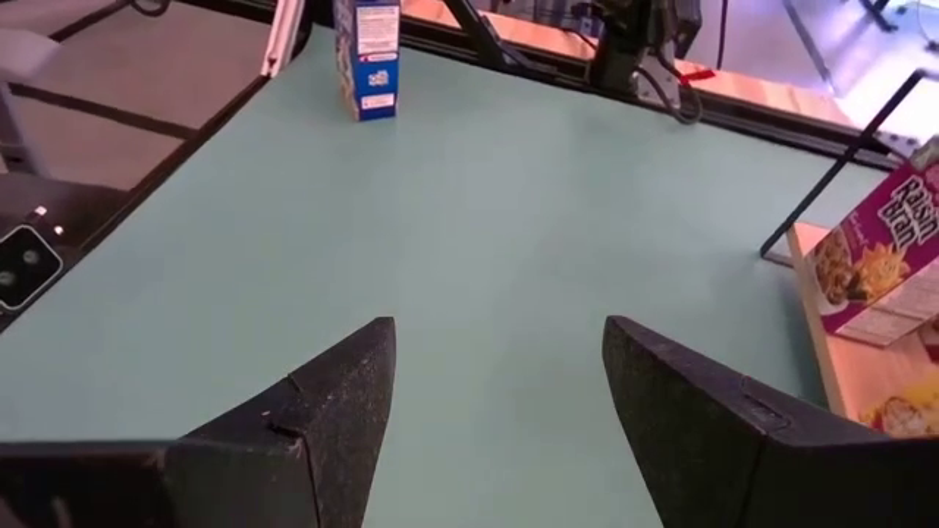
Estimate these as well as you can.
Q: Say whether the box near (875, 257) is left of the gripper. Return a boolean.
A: False
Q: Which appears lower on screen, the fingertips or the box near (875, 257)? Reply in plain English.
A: In the picture, the fingertips appear lower than the box near (875, 257).
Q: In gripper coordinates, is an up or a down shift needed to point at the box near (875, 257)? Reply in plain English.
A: In gripper coordinates, pointing straight at the box near (875, 257) requires the gripper to move down.
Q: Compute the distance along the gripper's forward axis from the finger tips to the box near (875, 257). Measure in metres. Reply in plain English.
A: For the fingertips to be even with the box near (875, 257), the arm must advance 0.191 m.
